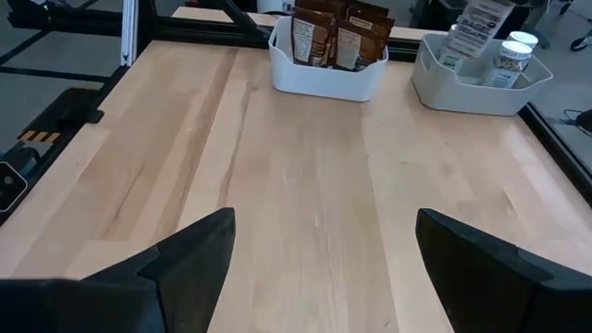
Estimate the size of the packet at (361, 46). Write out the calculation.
Actual span ≈ 7.4 cm
Edges: (336, 45), (383, 47)
Apparent span = sqrt((383 - 336)^2 + (47 - 45)^2) = 47 px
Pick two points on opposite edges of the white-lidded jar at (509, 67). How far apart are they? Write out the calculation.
Actual span ≈ 4.8 cm
Edges: (494, 58), (519, 73)
Apparent span = sqrt((519 - 494)^2 + (73 - 58)^2) = 29 px
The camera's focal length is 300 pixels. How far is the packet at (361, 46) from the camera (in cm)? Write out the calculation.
Depth = focal length * actual span / apparent span = 300 * 7.4 / 47 = 47.2 cm
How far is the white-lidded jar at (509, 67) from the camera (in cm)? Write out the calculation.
Depth = focal length * actual span / apparent span = 300 * 4.8 / 29 = 49.7 cm
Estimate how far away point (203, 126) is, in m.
0.454
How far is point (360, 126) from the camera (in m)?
0.484
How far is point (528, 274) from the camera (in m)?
0.061
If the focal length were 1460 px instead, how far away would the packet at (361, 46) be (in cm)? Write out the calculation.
Depth = focal length * actual span / apparent span = 1460 * 7.4 / 47 = 229.9 cm
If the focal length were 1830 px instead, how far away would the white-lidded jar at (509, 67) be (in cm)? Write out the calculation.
Depth = focal length * actual span / apparent span = 1830 * 4.8 / 29 = 302.9 cm
